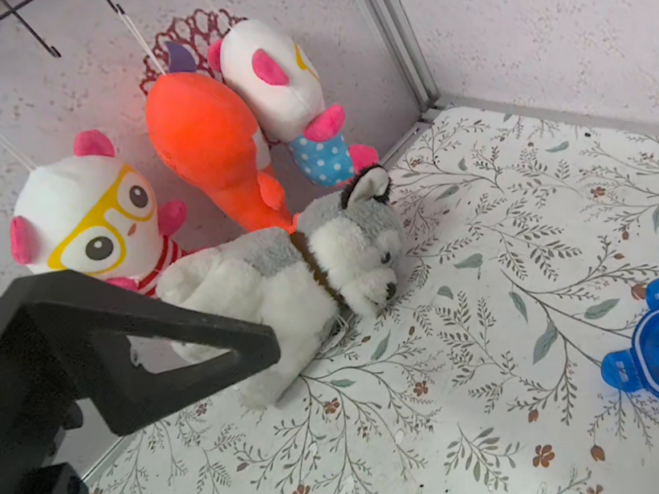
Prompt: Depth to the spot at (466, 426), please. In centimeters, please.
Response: 41.3 centimeters.

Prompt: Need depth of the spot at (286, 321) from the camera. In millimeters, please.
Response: 526 millimeters.

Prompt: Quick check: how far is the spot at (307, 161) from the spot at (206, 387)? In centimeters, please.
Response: 45.6 centimeters.

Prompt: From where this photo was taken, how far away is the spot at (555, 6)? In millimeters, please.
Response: 543 millimeters.

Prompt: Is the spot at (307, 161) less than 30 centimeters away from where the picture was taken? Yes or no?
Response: No.

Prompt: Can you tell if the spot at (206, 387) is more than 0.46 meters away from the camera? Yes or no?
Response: No.

